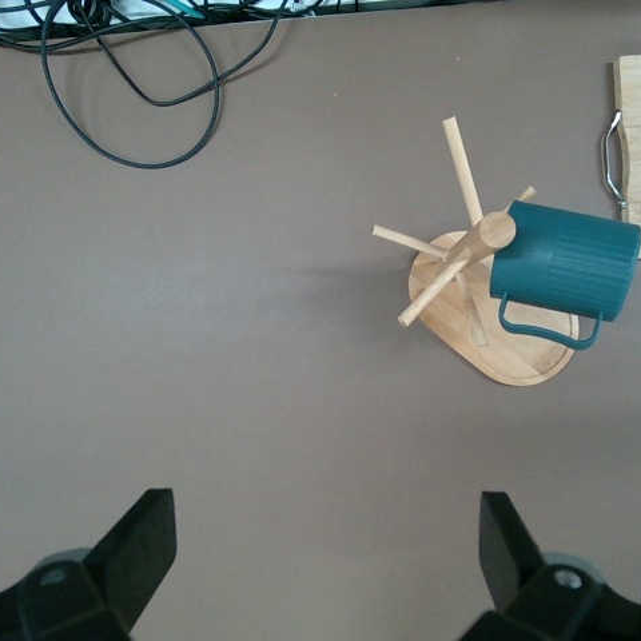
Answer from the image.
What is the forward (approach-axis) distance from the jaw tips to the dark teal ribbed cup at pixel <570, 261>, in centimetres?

21.6 centimeters

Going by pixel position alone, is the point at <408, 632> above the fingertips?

no

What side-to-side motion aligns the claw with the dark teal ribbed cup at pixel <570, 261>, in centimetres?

right by 16.2 centimeters

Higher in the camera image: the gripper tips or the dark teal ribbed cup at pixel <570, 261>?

the dark teal ribbed cup at pixel <570, 261>

